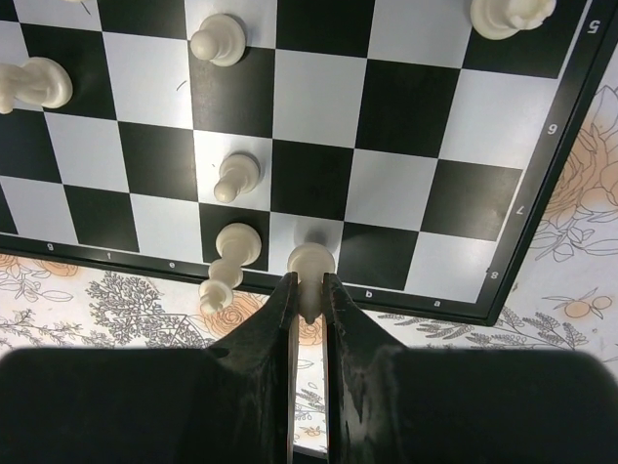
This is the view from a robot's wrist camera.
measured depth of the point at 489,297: 17.0 centimetres
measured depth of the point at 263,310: 10.6 centimetres
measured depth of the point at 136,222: 17.5 centimetres
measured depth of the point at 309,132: 14.4 centimetres
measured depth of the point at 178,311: 22.3 centimetres
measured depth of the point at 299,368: 23.3 centimetres
